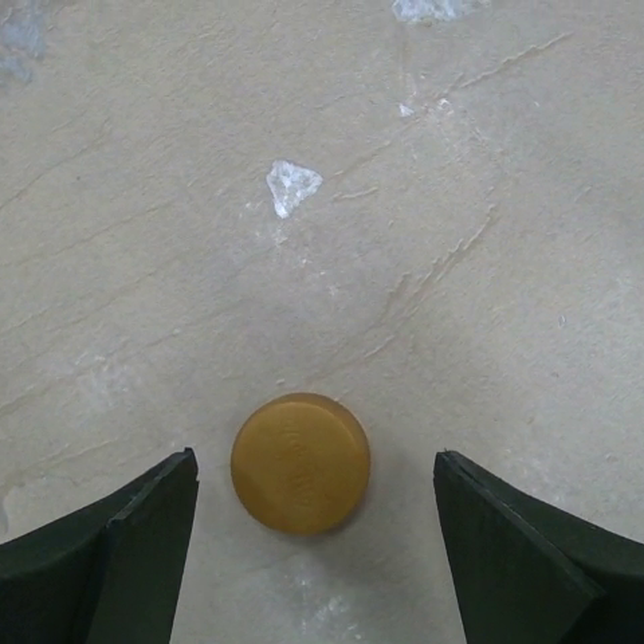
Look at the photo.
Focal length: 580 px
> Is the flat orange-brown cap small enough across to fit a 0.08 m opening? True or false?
true
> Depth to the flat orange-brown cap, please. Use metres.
Somewhere near 0.165 m.
